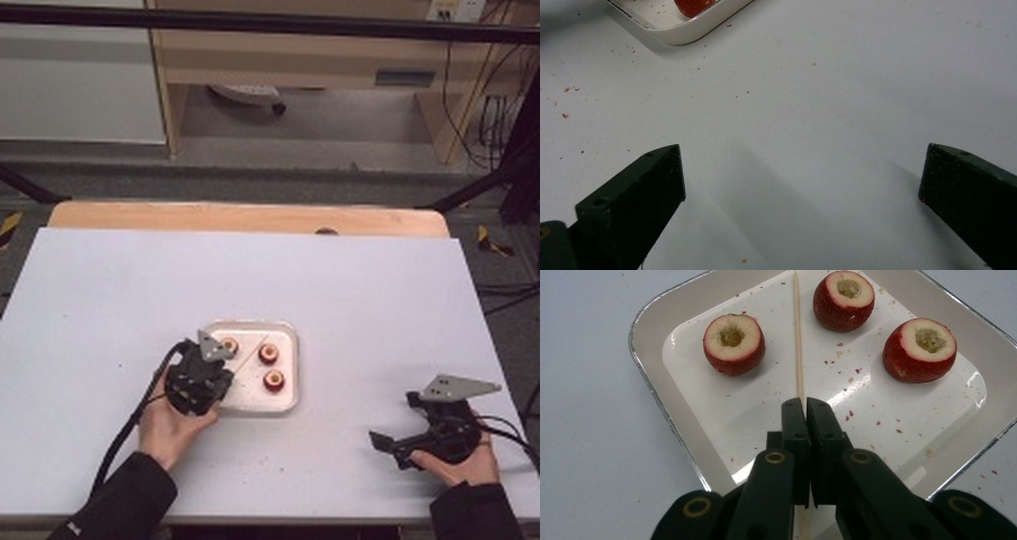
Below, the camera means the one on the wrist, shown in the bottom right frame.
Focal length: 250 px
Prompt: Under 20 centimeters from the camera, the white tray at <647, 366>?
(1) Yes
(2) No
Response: (1) Yes

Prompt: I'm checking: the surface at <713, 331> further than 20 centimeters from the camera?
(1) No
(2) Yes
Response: (1) No

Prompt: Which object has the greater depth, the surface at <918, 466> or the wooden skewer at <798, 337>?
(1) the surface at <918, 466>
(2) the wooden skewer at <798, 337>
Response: (2) the wooden skewer at <798, 337>

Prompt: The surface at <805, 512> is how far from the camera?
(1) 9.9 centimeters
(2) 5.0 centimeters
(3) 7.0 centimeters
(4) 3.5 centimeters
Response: (1) 9.9 centimeters

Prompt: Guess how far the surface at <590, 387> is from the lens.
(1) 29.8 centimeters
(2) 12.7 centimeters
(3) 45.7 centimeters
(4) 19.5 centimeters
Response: (2) 12.7 centimeters

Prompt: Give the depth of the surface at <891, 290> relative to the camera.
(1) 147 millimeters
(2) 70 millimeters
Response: (1) 147 millimeters

